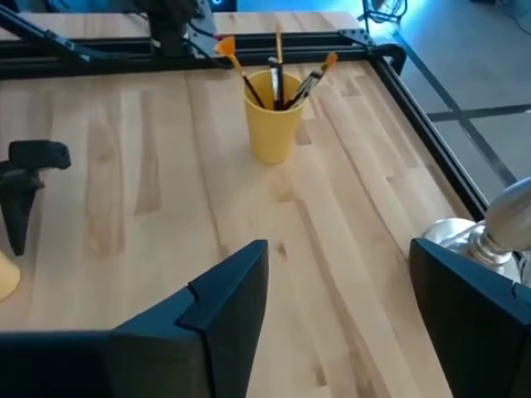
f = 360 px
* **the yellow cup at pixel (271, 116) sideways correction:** left: 6.1 cm
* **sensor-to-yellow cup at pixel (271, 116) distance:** 43.0 cm
